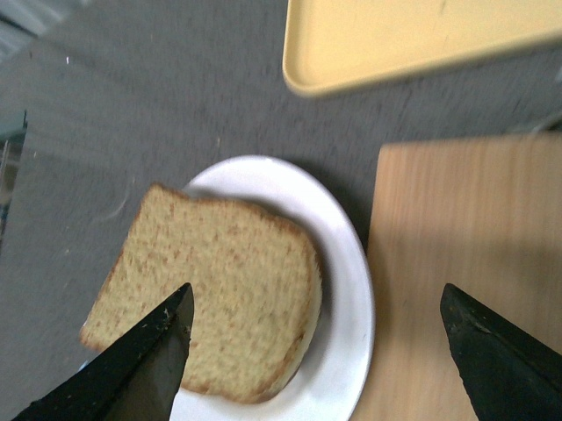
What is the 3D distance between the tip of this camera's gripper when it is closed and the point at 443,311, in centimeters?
4.0

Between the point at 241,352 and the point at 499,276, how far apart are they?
0.128 m

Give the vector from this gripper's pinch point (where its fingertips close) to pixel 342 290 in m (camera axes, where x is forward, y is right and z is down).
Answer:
(0.081, 0.024, 0.017)

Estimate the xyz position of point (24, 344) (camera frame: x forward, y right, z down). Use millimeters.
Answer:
(484, -360, 181)

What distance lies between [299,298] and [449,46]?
15.6 cm

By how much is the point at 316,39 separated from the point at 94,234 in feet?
1.091

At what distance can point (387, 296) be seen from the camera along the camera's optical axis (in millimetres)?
177

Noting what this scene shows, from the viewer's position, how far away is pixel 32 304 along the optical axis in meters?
0.491

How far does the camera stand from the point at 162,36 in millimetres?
389

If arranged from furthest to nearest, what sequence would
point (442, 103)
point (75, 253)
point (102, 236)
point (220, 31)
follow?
point (75, 253) → point (102, 236) → point (220, 31) → point (442, 103)

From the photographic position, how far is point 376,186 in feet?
0.632

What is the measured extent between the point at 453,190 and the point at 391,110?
6.9 centimetres

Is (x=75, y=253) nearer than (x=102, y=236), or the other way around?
(x=102, y=236)

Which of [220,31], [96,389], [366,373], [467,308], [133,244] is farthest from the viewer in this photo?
[220,31]

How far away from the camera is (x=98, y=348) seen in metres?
0.234

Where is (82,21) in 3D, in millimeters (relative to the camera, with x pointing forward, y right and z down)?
(535, -308, -299)

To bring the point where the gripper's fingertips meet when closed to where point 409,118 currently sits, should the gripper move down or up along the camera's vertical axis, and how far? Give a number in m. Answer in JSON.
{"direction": "up", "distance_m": 0.078}

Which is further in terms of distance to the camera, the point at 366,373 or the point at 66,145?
the point at 66,145

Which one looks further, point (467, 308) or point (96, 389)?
point (467, 308)

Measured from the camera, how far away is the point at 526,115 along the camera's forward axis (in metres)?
0.164

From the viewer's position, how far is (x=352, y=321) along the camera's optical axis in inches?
6.92

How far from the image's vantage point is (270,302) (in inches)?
7.18

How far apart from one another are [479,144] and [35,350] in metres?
0.557

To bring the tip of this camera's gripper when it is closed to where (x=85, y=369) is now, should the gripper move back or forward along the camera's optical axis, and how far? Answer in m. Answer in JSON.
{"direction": "back", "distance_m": 0.033}

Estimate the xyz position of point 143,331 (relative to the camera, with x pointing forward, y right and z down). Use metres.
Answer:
(0.079, -0.031, 0.026)

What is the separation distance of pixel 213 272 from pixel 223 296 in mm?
16

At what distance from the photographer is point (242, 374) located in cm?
18.2
